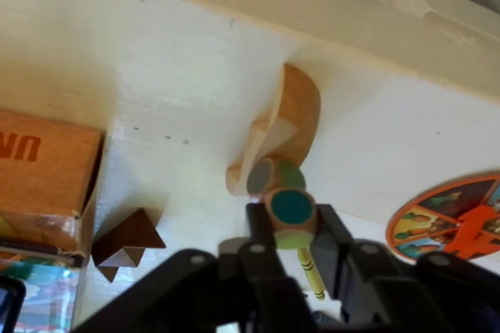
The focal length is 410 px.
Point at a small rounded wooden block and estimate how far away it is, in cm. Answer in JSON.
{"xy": [290, 206], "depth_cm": 15.9}
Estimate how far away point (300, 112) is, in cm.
16.9
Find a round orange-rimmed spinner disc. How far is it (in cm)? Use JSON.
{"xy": [436, 217], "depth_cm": 24.8}
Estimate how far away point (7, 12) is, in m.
0.15
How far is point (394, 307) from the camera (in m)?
0.09
